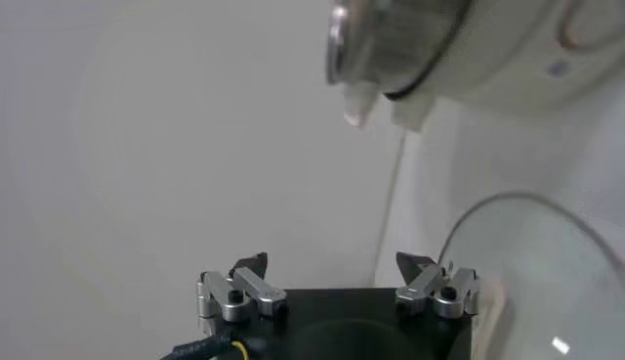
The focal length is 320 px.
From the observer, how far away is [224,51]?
0.62 metres

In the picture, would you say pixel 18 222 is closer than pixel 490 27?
No

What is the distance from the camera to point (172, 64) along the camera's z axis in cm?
62.3

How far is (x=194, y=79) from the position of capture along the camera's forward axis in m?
0.63

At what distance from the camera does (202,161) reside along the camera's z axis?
26.44 inches

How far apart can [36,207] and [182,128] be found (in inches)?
13.69

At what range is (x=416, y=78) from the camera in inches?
11.11

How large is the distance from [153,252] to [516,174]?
2.302ft

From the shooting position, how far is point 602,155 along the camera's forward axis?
261mm

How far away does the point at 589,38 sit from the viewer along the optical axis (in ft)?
0.75

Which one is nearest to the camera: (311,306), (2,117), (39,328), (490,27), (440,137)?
(311,306)

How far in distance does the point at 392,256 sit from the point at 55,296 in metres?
0.75

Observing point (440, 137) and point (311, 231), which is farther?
point (311, 231)

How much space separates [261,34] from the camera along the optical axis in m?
0.62

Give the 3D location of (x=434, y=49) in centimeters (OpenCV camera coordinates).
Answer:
(9.1, -10.3, 24.6)

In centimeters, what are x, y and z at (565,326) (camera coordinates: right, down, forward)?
(21.3, 12.2, 27.1)

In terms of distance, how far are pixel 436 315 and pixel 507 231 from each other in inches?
9.84

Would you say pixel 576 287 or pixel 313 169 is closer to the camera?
pixel 576 287

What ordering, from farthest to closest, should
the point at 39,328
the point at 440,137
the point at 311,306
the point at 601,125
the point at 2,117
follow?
the point at 39,328 > the point at 2,117 > the point at 440,137 > the point at 601,125 > the point at 311,306

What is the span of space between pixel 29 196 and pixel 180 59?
423 mm

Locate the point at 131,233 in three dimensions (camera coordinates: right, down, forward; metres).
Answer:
(-0.402, 0.109, 0.695)

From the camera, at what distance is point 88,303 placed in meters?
0.72

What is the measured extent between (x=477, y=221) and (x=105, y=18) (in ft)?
2.37
